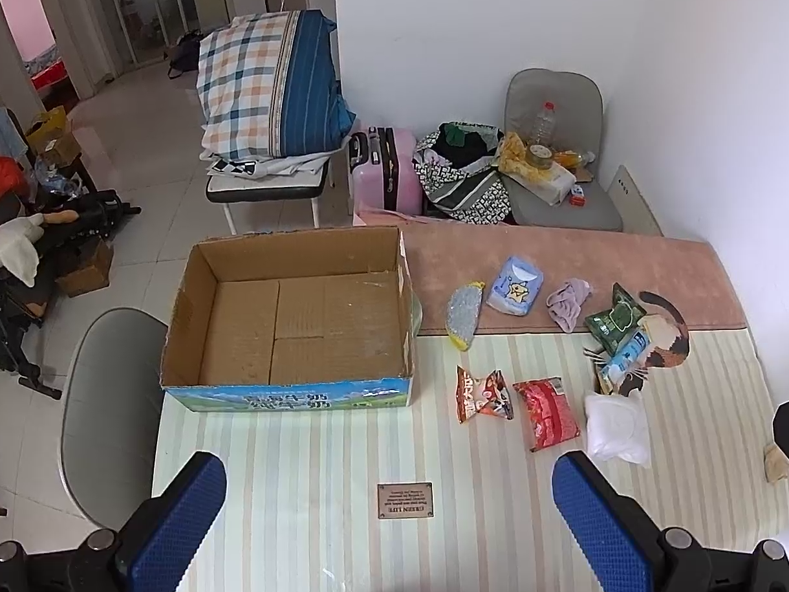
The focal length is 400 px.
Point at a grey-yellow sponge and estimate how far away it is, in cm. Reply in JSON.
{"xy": [465, 312], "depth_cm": 59.9}
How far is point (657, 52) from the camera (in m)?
0.745
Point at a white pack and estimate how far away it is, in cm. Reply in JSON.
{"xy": [617, 427], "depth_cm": 48.4}
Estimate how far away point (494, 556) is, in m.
0.456
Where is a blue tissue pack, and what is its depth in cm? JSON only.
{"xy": [513, 285], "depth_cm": 62.7}
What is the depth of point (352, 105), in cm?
121.3
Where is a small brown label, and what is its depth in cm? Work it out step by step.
Position in the image: (405, 501)
Opposite edges: (377, 502), (433, 499)
Span in the image = √((433 − 377)² + (502 − 499)²) = 56 px
Real span ≈ 7.4 cm
Depth = focal length × real span ÷ span in the image = 400 × 7.4 ÷ 56 = 52.9 cm
